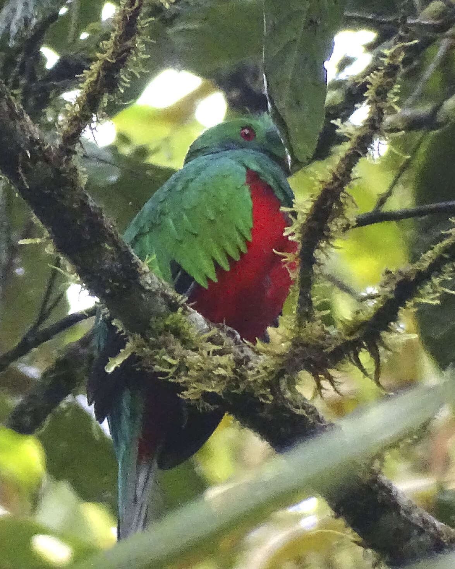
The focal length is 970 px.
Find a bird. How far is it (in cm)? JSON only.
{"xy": [212, 275], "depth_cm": 63.9}
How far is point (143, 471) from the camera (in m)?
0.62
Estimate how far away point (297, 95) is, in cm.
48.5
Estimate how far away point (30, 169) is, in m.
0.48
